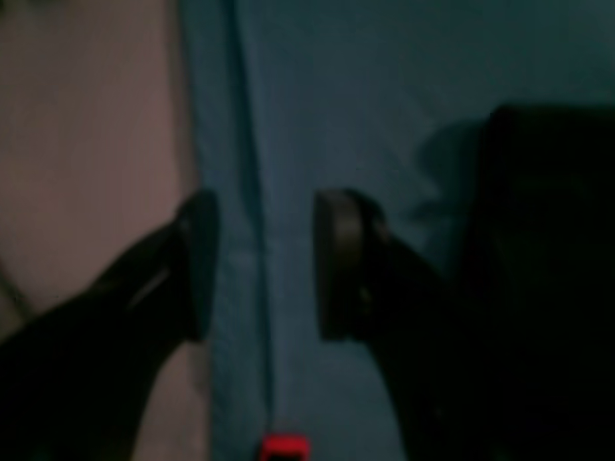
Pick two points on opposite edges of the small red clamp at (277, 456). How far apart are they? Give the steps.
Physical size ≈ 3.0 cm
Edge pixels: (258, 456), (309, 456)
Size in pixels = 309 - 258 = 51 px
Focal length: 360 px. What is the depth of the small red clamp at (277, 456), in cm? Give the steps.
Distance from the camera = focal length · physical size / size in pixels = 360 · 3.0 / 51 = 21.2 cm
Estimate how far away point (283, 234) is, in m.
0.190
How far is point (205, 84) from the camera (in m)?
0.170
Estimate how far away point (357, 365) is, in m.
0.214
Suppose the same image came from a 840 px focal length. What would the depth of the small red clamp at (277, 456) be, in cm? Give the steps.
Distance from the camera = focal length · physical size / size in pixels = 840 · 3.0 / 51 = 49.4 cm
